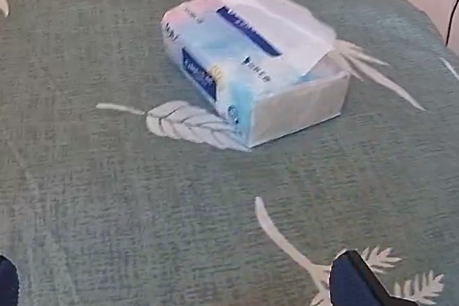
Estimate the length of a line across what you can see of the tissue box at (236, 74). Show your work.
True size ~ 13.8 cm
Edge pixels: (163, 36), (323, 120)
Size in the image = sqrt((323 - 163)**2 + (120 - 36)**2) = 181 px
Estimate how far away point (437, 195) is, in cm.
25.8
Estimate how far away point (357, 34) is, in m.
0.41
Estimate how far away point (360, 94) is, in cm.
33.3
